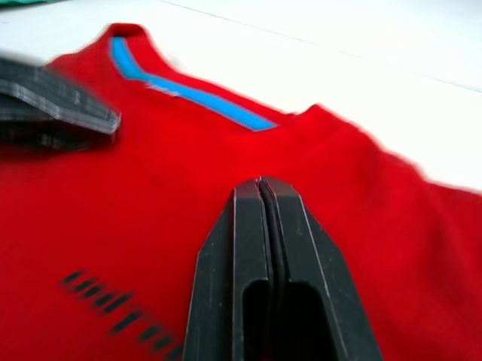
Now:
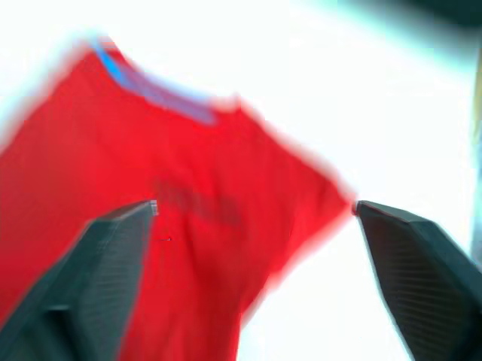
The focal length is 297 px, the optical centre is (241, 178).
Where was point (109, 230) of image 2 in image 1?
on the gripper
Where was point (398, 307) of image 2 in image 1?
on the gripper
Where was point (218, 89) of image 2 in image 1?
out of view
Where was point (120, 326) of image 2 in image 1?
on the gripper
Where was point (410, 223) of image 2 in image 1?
on the gripper
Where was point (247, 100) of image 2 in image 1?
out of view
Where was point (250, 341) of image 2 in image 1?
out of view
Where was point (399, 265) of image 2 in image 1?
on the gripper
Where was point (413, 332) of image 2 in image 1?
on the gripper
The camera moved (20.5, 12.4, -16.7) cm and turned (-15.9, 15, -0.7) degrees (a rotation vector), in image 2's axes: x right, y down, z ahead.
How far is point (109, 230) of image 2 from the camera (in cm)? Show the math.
In image 1: it moves with the camera, so can't triangulate
Estimated depth ≈ 7.2 cm
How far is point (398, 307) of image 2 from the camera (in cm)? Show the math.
In image 1: it moves with the camera, so can't triangulate
Estimated depth ≈ 7.8 cm
